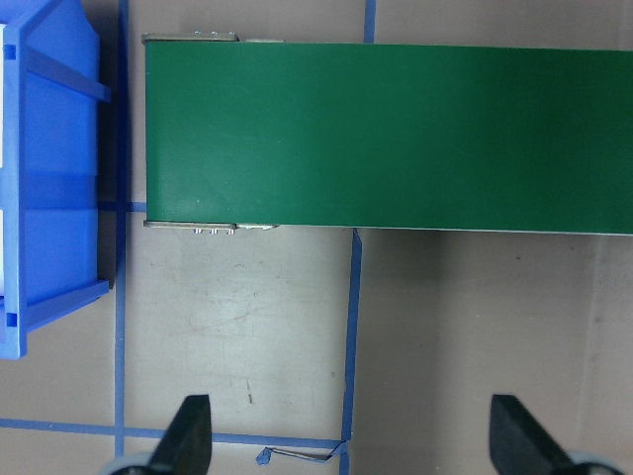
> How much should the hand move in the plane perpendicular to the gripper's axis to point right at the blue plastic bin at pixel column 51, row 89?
0.228 meters to the left, 0.153 meters up.
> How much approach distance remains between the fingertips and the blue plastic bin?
Approx. 0.223 meters.
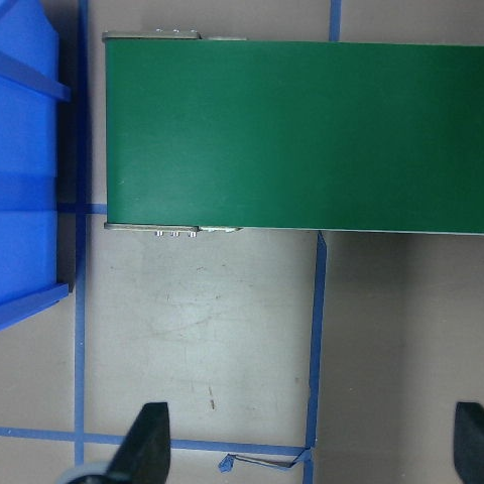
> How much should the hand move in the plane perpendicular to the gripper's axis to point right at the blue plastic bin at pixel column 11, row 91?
0.225 meters to the left, 0.153 meters up.
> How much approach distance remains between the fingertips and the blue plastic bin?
Approx. 0.223 meters.
